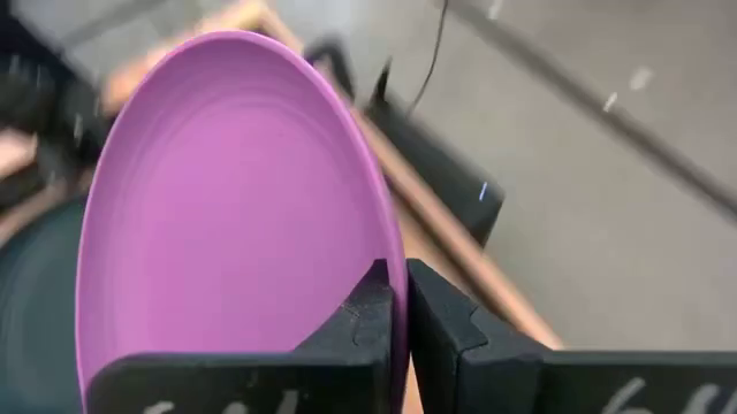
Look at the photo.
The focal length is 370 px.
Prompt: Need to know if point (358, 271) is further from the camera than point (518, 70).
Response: No

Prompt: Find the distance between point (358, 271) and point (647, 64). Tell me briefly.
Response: Best guess: 1936mm.

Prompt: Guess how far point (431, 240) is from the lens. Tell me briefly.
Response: Its depth is about 477mm.

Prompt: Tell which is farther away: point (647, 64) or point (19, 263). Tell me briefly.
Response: I think point (647, 64).

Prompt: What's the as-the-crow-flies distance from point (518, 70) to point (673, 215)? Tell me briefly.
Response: roughly 820mm

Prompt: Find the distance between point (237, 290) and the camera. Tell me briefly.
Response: That's 148mm.

